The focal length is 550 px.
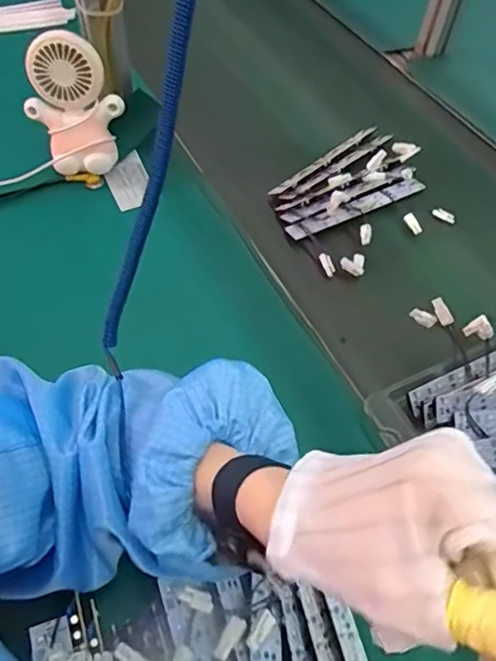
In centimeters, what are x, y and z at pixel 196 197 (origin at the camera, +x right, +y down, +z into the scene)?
(-6.9, -17.8, 72.2)

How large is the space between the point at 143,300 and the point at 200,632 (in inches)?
20.35

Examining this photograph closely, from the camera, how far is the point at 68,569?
36.4cm

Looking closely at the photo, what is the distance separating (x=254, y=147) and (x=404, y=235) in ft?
0.71

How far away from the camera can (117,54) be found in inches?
22.77

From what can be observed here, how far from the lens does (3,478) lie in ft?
1.05

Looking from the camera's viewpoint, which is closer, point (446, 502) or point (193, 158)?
point (446, 502)

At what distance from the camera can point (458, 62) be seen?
32.30 inches

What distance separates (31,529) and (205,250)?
50.8cm

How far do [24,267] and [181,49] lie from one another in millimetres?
507

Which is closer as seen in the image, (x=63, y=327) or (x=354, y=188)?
(x=354, y=188)

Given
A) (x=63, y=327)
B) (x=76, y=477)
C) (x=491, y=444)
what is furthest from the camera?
(x=63, y=327)

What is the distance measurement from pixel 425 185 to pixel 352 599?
58.1cm

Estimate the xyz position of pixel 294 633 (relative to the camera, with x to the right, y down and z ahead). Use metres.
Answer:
(0.032, 0.206, 0.394)

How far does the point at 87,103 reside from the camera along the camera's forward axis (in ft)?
1.98

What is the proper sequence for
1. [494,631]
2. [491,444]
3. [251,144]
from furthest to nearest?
[251,144]
[491,444]
[494,631]

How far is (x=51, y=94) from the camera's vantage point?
58.9 centimetres

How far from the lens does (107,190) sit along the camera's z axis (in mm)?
668

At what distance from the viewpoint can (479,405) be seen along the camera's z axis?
0.49 meters

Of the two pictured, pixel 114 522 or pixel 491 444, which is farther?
pixel 491 444

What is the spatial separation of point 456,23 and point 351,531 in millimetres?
851

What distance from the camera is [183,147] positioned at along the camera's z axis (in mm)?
653

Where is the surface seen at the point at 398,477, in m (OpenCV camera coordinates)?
(0.056, 0.054, 0.210)
